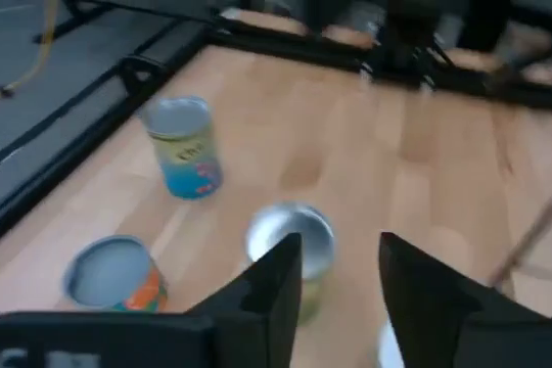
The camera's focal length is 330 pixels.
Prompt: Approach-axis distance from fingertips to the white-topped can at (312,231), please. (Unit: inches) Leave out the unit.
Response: 4.9

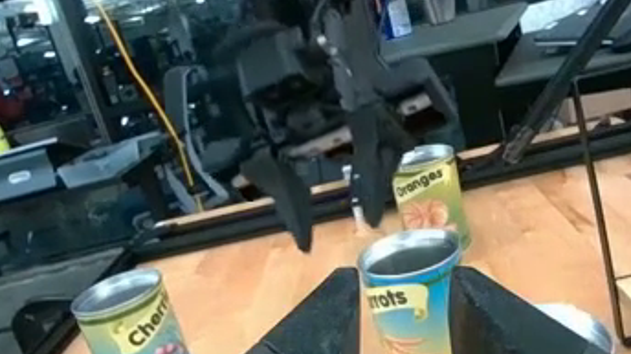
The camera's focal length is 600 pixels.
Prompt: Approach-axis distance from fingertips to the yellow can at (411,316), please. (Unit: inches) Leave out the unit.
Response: 8.0

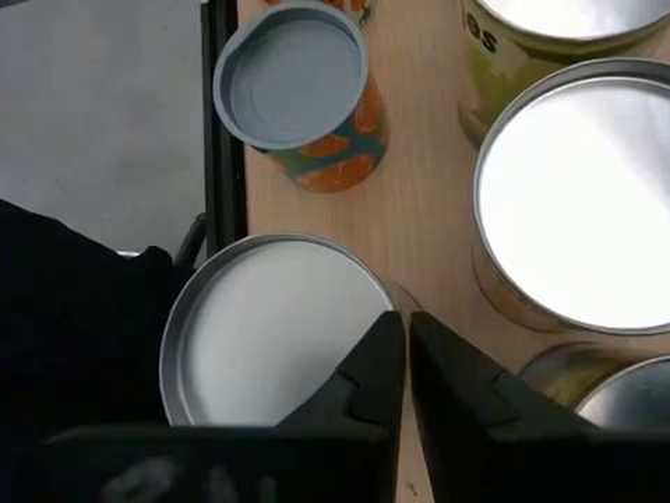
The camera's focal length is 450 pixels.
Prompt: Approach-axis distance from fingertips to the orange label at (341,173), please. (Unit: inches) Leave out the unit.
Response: 4.3

